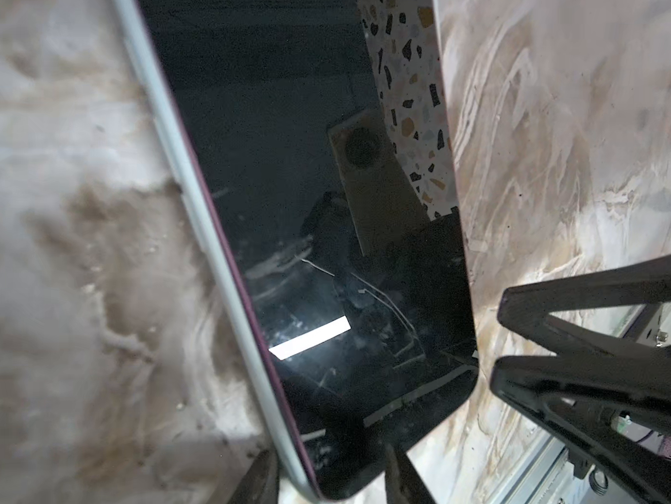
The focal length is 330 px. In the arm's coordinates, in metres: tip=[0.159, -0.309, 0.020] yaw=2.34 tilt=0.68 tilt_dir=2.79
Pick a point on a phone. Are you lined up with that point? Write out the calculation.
Phone: at (337, 265)
Where the gripper would land if it went straight down: (321, 465)
Error right in the picture ≈ 0.006 m
Error up in the picture ≈ 0.055 m
Picture right, in the arm's axes = (cos(yaw), sin(yaw)) = (cos(2.34), sin(2.34)) = (-0.696, 0.718)
Picture up, in the arm's axes = (-sin(yaw), cos(yaw)) = (-0.718, -0.696)
Move = error right · picture right + error up · picture up = 0.006 · (-0.696, 0.718) + 0.055 · (-0.718, -0.696) = (-0.044, -0.034) m
Goal = tip + move = (0.159, -0.309) + (-0.044, -0.034) = (0.115, -0.343) m
Length of the move = √((-0.044)² + (-0.034)²) = 0.056 m
Lined up (within 0.02 m)? 0.056 ≥ 0.02, so no
